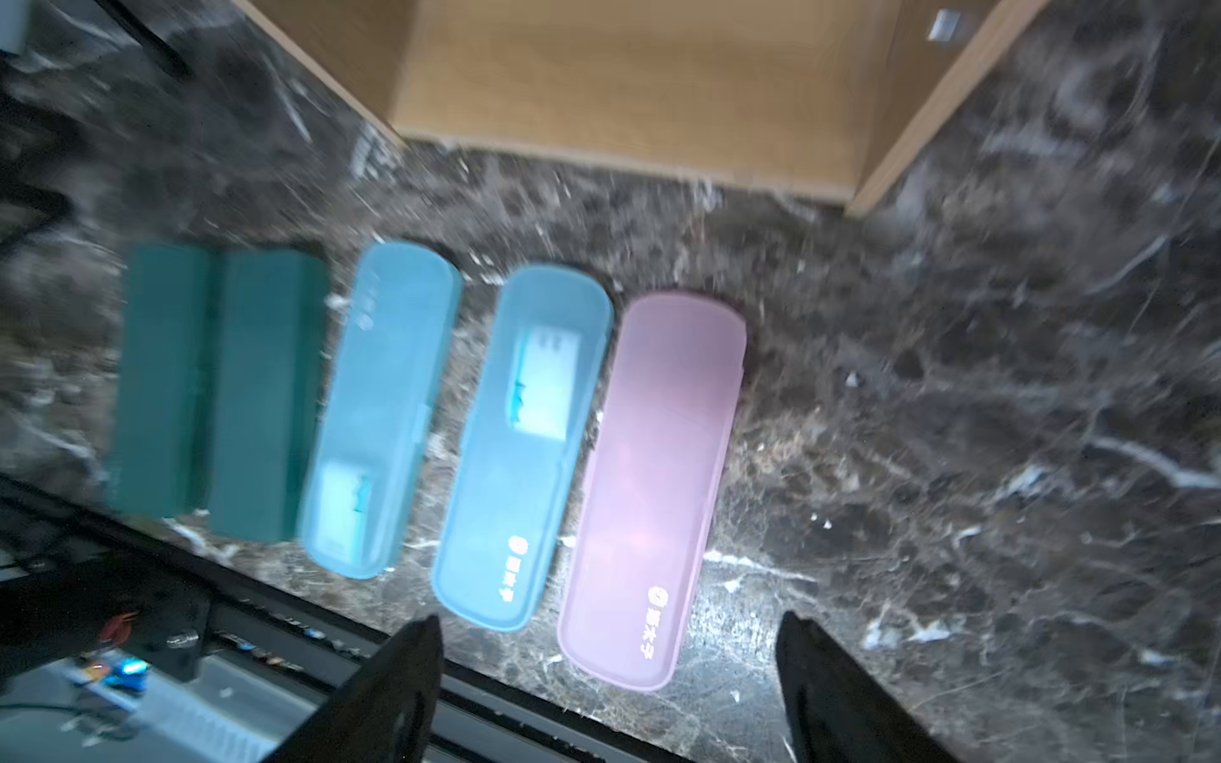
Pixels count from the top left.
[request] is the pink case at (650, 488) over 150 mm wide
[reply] Nope.
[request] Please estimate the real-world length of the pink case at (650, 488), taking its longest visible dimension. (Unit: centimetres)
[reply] 22.5 cm.
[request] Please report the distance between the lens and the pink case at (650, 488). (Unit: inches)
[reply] 10.6 in.
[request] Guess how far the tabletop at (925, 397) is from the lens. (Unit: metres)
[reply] 0.238 m.
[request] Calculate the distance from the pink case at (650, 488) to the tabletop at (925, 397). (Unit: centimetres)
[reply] 16.2 cm.
